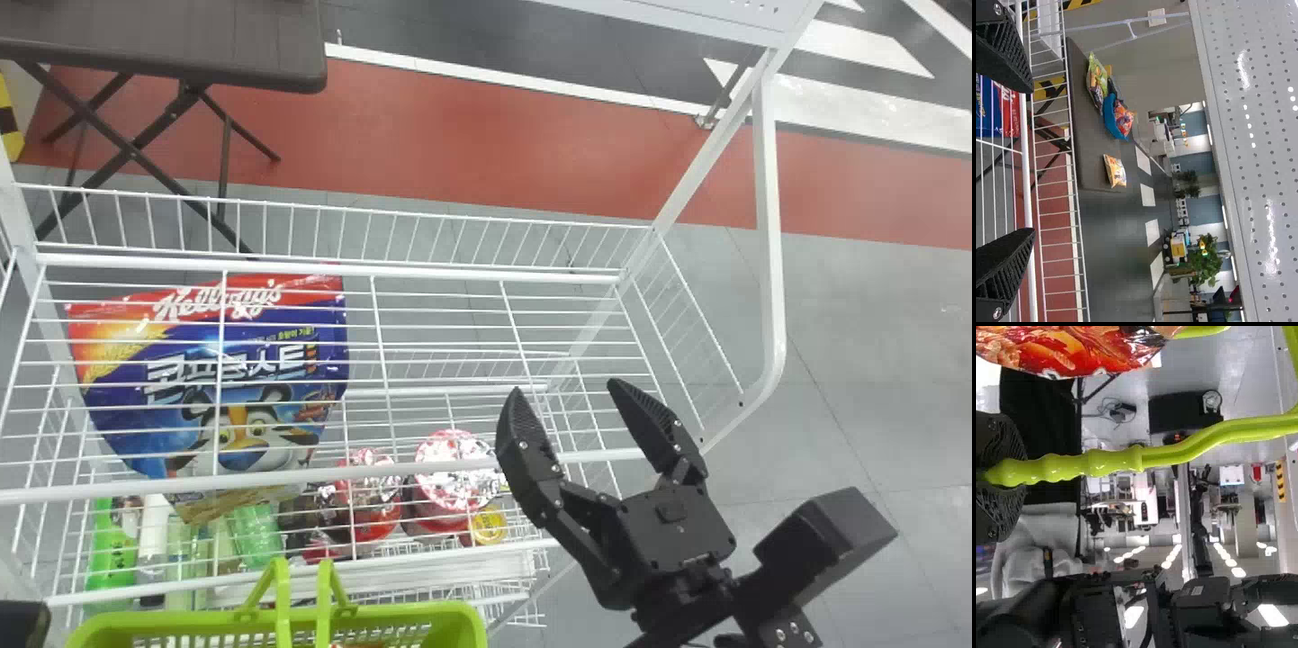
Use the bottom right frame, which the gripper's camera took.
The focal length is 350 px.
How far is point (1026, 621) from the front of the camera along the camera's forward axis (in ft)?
1.120

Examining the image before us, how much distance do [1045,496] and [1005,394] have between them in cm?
50.9

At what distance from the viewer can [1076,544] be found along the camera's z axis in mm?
1724

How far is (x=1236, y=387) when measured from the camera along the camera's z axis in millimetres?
2633

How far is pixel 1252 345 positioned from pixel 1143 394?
0.951 meters

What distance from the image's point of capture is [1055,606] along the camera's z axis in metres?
0.386

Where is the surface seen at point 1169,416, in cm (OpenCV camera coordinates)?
(25.3, -55.4, 273.6)

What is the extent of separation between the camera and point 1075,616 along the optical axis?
365 millimetres

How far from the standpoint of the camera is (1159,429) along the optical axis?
273.6cm

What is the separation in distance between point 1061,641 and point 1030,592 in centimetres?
6.4

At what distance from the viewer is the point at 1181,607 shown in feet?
1.048

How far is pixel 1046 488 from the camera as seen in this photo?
1720 millimetres

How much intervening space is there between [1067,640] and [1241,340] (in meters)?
2.026

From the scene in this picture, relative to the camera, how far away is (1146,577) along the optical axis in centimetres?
35.8

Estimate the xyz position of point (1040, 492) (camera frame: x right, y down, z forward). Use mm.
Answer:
(-469, 25, 1722)

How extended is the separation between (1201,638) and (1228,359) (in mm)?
2185

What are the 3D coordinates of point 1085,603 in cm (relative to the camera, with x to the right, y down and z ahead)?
(-5.3, 11.8, 36.2)

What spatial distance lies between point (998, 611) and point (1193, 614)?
190 millimetres
